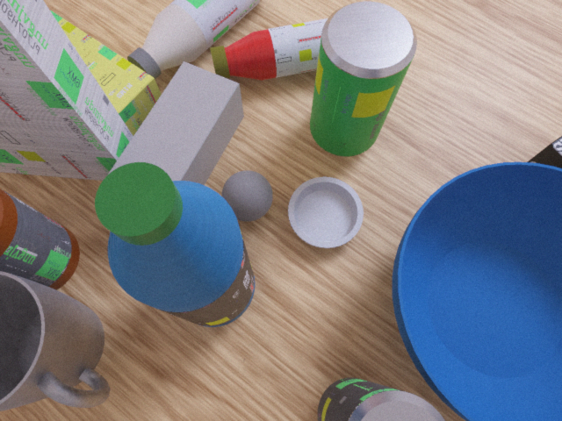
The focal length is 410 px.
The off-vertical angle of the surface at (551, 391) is 53 degrees.
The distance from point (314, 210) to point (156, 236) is 8.6 in.
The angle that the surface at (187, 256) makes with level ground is 62 degrees.
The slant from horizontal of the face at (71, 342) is 88 degrees.
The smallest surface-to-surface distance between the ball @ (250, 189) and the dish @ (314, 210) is 0.6 in.
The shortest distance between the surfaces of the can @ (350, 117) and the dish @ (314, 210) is 1.1 in.
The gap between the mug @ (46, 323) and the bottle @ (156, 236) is 2.1 in.
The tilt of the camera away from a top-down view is 20 degrees.
